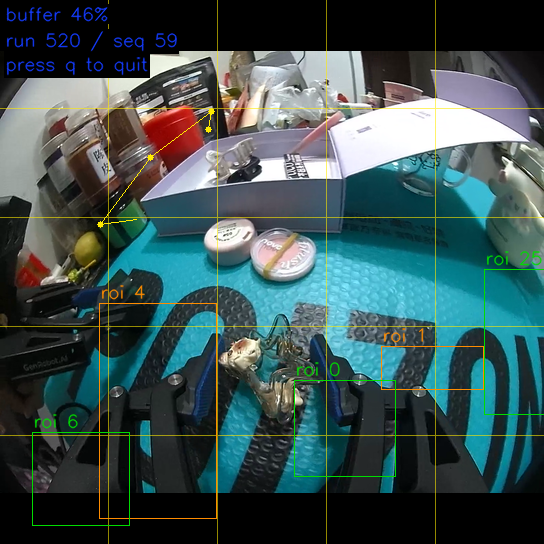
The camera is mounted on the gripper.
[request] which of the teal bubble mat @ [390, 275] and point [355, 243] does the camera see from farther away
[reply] point [355, 243]
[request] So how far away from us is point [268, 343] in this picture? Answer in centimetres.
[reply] 10.8
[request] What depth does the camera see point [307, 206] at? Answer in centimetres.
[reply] 17.4
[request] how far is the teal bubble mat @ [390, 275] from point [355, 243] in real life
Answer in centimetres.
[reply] 4.5
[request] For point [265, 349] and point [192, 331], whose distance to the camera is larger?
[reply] point [192, 331]
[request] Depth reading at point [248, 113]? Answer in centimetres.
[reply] 34.1
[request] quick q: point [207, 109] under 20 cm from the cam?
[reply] Nope
